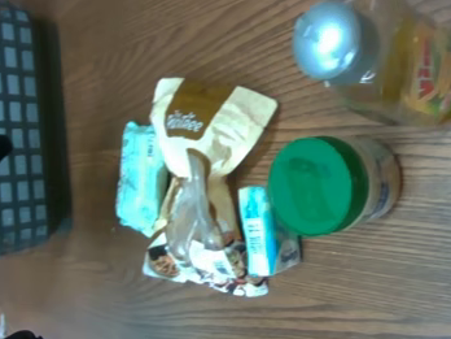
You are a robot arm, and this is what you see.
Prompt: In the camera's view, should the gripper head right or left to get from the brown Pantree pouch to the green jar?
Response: right

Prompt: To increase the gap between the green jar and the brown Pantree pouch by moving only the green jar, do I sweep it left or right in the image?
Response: right

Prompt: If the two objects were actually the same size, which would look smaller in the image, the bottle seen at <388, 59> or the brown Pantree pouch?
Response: the brown Pantree pouch

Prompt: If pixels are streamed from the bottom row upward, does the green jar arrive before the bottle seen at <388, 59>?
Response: yes

